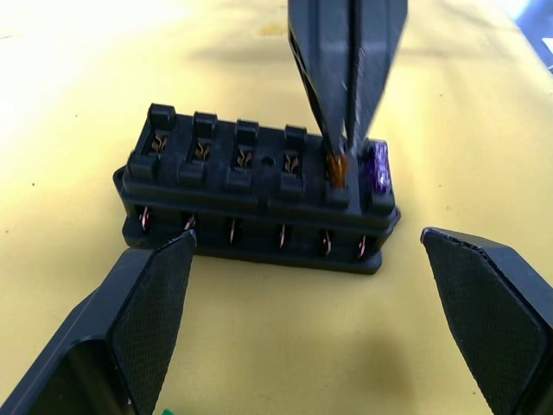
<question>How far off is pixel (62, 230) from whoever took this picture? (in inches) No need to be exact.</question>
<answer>5</answer>
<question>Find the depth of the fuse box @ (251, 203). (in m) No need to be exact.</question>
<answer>0.11</answer>
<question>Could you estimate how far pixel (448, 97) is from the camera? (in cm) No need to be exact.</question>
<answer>19</answer>
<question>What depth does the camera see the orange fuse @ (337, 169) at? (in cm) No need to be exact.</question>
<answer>11</answer>
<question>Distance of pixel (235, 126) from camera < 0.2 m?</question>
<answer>yes</answer>
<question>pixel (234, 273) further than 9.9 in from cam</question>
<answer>no</answer>
